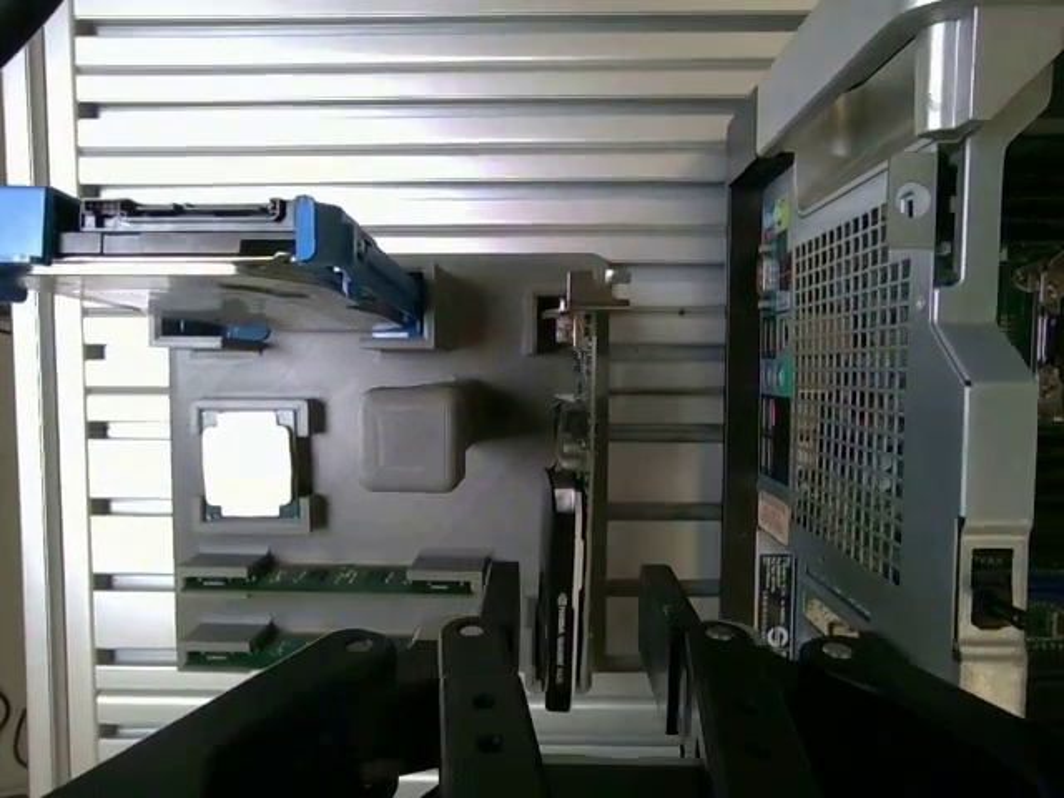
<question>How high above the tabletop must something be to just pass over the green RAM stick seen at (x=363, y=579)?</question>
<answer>Its top is 0.026m up.</answer>
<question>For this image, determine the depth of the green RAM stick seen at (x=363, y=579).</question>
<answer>It's about 0.312m away.</answer>
